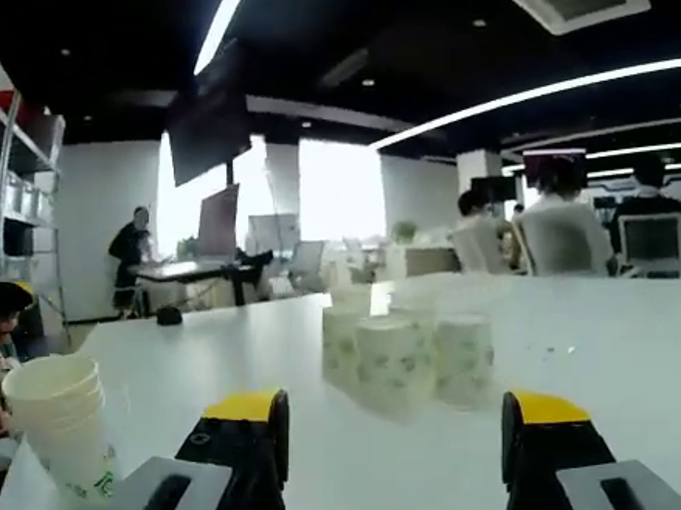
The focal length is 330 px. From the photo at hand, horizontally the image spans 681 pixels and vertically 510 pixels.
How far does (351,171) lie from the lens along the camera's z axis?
19.043 feet

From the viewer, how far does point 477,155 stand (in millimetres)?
5672

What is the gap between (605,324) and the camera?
14.56 inches

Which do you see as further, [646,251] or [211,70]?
[646,251]

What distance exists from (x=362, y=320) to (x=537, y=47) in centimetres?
389.0

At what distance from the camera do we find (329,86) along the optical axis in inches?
159.39

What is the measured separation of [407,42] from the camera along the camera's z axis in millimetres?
2975

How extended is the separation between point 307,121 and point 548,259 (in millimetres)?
4892

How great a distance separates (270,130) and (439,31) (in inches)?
130.17

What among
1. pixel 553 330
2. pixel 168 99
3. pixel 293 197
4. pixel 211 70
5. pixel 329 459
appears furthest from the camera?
pixel 293 197

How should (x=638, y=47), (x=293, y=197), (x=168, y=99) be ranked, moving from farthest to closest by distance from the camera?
(x=293, y=197), (x=168, y=99), (x=638, y=47)

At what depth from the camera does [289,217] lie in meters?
5.294

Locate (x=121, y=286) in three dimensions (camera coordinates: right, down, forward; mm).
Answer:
(-2585, 369, 3214)

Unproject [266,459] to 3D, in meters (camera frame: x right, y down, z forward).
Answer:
(-0.020, 0.050, 0.068)

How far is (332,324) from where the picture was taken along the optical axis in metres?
0.368

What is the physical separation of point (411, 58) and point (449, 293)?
3494 mm

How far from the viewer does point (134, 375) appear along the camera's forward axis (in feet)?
1.256

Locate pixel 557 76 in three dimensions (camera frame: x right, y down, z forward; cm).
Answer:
(272.4, -234.8, 309.9)

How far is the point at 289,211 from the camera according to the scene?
5.282 metres

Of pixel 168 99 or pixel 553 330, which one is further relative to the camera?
pixel 168 99

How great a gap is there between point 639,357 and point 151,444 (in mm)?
514

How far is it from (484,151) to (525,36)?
3.177 meters

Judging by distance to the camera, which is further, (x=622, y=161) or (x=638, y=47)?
(x=622, y=161)
